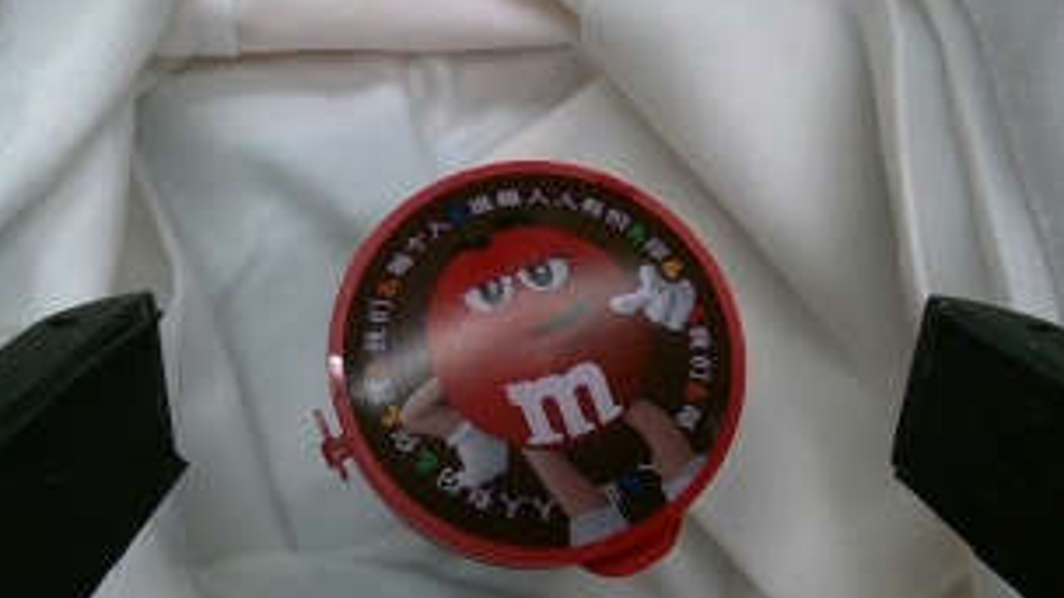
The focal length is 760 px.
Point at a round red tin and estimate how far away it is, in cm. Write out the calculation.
Position in the image: (537, 326)
Edges: (352, 273), (722, 457)
Size in the image = sqrt((722 - 352)^2 + (457 - 273)^2) = 413 px
True size: about 6.3 cm
Depth = focal length * true size / size in the image = 760 * 6.3 / 413 = 11.6 cm
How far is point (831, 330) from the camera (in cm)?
19.0
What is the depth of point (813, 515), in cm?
16.6
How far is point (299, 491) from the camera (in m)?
0.19
